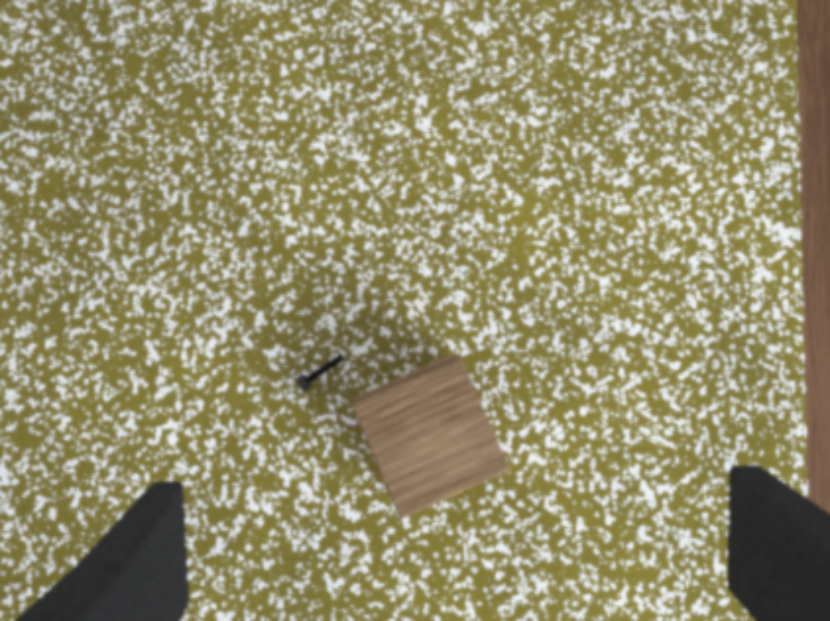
1. Should the hand be moved left or right to match up with the bolt located at (317, 374)?
To bring the tool in line with the bolt located at (317, 374), nudge it left.
2. Should the hand be moved left or right to match up with point (602, 482)?
To bring the tool in line with point (602, 482), nudge it right.
3. Should the hand be moved left or right to match up with point (109, 14)?
To bring the tool in line with point (109, 14), nudge it left.
4. Along the gripper's pointing direction, how far is the fingertip plane from point (109, 14) in m?
Only counting the approach direction, point (109, 14) is forward of the fingertip plane by 0.254 metres.
5. In the gripper frame, where vertically is point (109, 14) compared with the gripper's line of pointing in m?
From the hand camera's perspective, point (109, 14) is offset from the gripper centerline by 0.143 metres up.
6. What distance along the pointing axis separates the jaws from the cube located at (429, 435) in m?
Along the tool axis, the cube located at (429, 435) sits beyond the tool tip by 0.158 metres.
